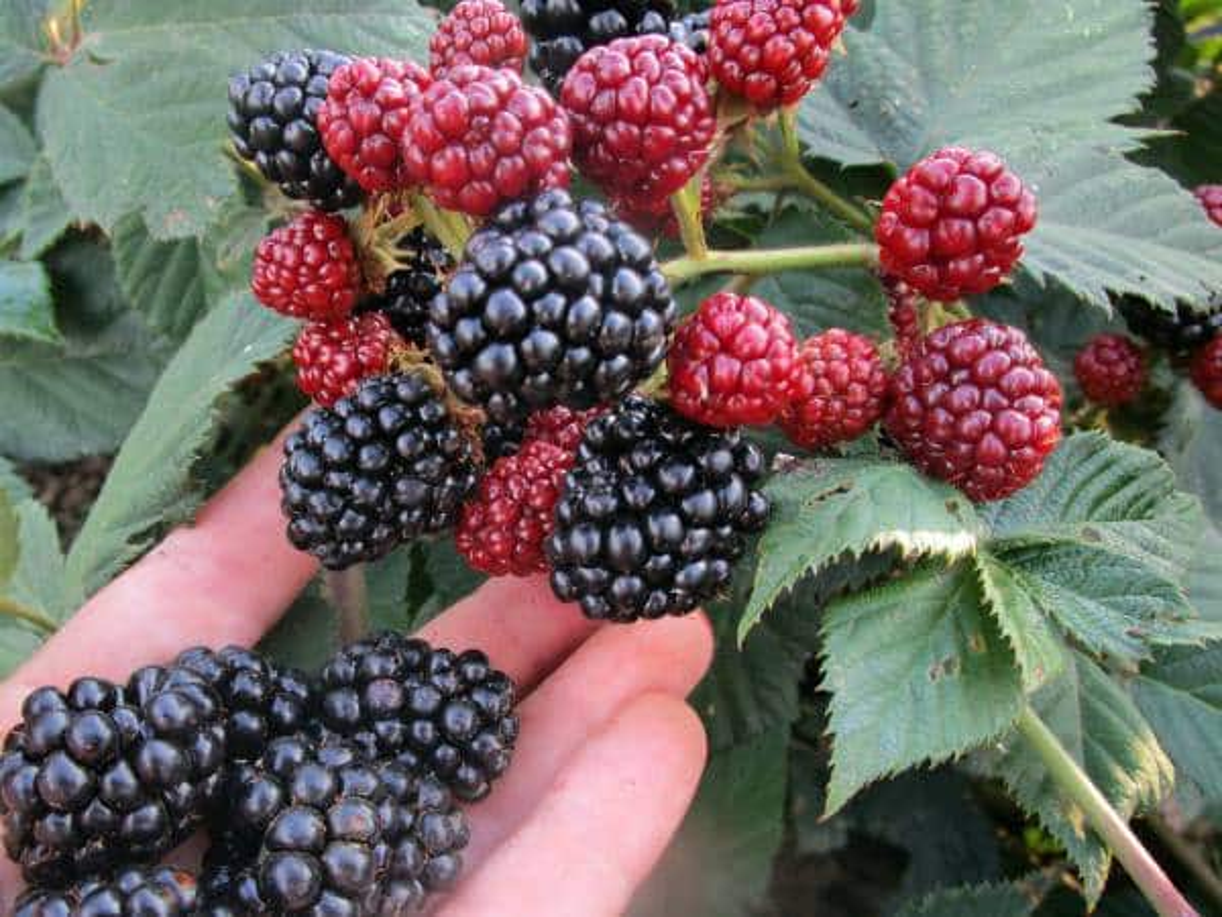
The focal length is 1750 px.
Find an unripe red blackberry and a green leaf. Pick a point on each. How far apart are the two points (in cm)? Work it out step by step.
Unripe red blackberry: at (976, 408), depth ≈ 22.1 cm
Green leaf: at (172, 437), depth ≈ 27.9 cm
Offset in the image plane ≈ 11.6 cm
Depth offset = 27.9 - 22.1 = 5.8 cm
Distance = sqrt(offset in the image plane^2 + depth offset^2) = sqrt(11.6^2 + 5.8^2) = 13.0 cm
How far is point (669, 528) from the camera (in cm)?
22.1
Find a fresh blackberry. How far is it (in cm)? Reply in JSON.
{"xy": [550, 310], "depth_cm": 20.1}
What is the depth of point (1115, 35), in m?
0.271
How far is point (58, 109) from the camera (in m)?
0.288
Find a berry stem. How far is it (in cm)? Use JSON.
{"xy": [772, 259], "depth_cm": 22.8}
